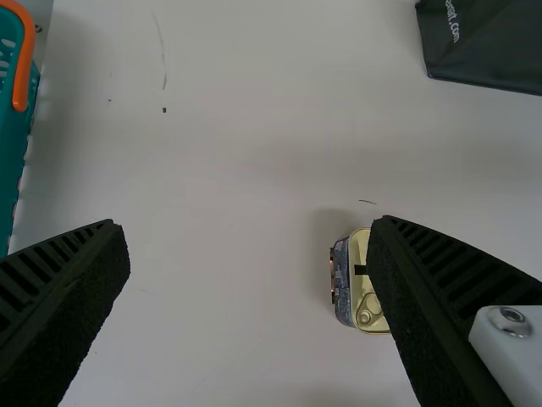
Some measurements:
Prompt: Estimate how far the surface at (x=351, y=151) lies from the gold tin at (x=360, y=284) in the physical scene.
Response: around 7 inches

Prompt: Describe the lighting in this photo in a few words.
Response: Soft, diffuse light with faint shadows

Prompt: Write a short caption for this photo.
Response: Gripper reaching toward a small tin

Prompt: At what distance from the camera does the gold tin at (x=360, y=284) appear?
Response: around 12 inches

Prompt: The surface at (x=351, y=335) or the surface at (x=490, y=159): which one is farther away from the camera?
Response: the surface at (x=490, y=159)

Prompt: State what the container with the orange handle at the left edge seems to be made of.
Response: It seems to be made of plastic.

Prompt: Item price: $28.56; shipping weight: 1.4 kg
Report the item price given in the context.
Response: The item price is $28.56.

